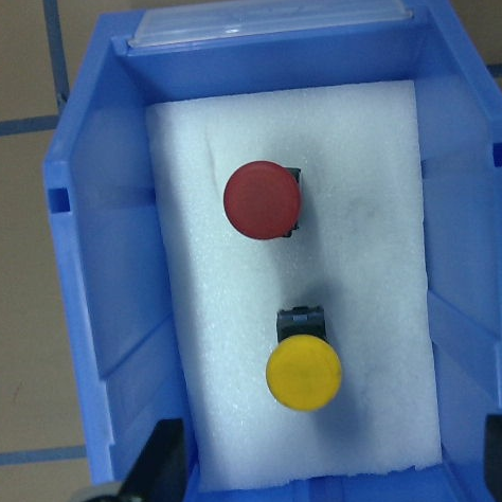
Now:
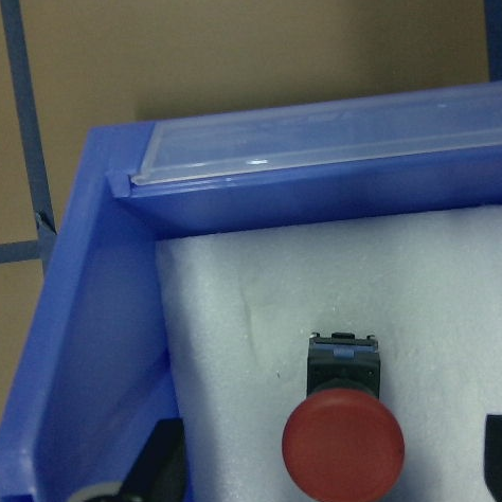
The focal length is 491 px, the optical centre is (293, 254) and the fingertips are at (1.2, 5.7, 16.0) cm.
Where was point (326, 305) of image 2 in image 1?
[268, 152]
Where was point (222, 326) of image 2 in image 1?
[194, 168]
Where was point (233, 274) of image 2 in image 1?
[201, 129]
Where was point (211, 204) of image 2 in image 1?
[184, 67]
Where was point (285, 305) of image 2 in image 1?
[238, 152]
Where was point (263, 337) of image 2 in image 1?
[223, 176]
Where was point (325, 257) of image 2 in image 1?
[267, 117]
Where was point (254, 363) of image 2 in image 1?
[217, 196]
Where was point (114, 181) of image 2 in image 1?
[116, 44]
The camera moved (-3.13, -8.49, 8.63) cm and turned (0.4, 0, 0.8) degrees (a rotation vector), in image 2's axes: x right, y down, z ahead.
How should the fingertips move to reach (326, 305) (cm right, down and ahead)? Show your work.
In image 1: (268, 152)
Lens distortion: small
Without the rotation = (268, 152) rotated by (-0.4, 0, -0.8) degrees = (267, 156)
Disparity in y = 156 - 305 = -149 px
Pixels from centre = 156 - 254 = -98 px
Depth = (focal length * move down - pixels from centre * move ahead) / disparity = (491 * (-8.49) - (-98) * 8.63) / (-149) = (-4168.59 - (-845.74)) / (-149) = -3322.85 / (-149) = 22.3 cm
Right of the camera = (x - centre x) * depth / focal length = (326 - 293) * 22.3 / 491 = 1.5 cm
Down from the camera = (y - centre y) * depth / focal length = (305 - 254) * 22.3 / 491 = 2.3 cm
From the fingertips = (right, down, depth) - fingertips = (1.5, 2.3, 22.3) - (1.2, 5.7, 16.0) = (0.3, -3.4, 6.3) cm
Would closing now pinch that exact spot? no
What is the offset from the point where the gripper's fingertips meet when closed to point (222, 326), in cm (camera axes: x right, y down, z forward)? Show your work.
In image 1: (194, 168)
Lens distortion: small
Without the rotation = (194, 168) rotated by (-0.4, 0, -0.8) degrees = (193, 173)
Disparity in y = 173 - 326 = -153 px
Pixels from centre = 173 - 254 = -81 px
Depth = (focal length * move down - pixels from centre * move ahead) / disparity = (491 * (-8.49) - (-81) * 8.63) / (-153) = (-4168.59 - (-699.03)) / (-153) = -3469.56 / (-153) = 22.7 cm
Right of the camera = (x - centre x) * depth / focal length = (222 - 293) * 22.7 / 491 = -3.3 cm
Down from the camera = (y - centre y) * depth / focal length = (326 - 254) * 22.7 / 491 = 3.3 cm
From the fingertips = (right, down, depth) - fingertips = (-3.3, 3.3, 22.7) - (1.2, 5.7, 16.0) = (-4.5, -2.4, 6.7) cm
Would closing now pinch that exact spot? no
